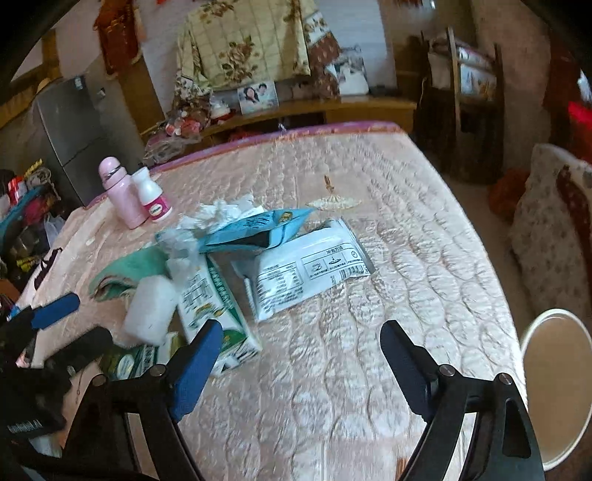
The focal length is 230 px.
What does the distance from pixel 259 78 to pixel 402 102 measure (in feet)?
2.937

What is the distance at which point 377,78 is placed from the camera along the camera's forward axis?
107.7 centimetres

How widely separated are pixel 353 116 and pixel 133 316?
1.345 m

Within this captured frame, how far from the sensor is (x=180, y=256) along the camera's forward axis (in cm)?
17.7

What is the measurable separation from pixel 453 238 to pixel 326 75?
1341 millimetres

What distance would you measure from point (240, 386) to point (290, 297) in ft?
0.288

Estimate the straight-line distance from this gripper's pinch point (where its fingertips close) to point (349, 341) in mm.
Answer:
67

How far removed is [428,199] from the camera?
0.273 metres

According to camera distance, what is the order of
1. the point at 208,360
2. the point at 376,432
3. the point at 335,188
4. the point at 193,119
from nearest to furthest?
1. the point at 208,360
2. the point at 376,432
3. the point at 335,188
4. the point at 193,119

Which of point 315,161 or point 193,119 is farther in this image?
point 193,119

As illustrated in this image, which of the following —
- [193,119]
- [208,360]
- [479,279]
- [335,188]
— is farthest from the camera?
[193,119]

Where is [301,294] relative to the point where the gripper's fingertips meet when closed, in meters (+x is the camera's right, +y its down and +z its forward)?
(0.002, -0.009, 0.066)

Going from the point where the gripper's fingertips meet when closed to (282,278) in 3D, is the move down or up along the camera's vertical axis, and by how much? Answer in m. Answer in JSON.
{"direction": "up", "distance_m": 0.023}

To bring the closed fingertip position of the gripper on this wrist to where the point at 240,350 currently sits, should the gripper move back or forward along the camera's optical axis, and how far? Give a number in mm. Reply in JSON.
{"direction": "forward", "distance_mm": 33}

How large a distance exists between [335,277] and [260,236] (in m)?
0.074

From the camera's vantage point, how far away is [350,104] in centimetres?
102.4

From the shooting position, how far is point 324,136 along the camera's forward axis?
1.648 feet

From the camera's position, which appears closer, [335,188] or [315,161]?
[335,188]

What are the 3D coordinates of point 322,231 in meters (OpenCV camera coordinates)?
(0.024, -0.030, 0.217)

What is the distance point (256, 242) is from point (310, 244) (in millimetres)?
54

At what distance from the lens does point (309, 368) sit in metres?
0.166

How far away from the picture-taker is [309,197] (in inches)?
12.76

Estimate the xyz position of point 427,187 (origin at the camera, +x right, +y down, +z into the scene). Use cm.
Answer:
(19.8, -11.5, 29.4)

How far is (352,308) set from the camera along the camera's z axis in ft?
0.637

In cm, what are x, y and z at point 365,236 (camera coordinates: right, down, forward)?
(7.7, -3.0, 25.0)

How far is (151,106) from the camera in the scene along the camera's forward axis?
1245 millimetres

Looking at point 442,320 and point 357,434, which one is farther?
point 442,320
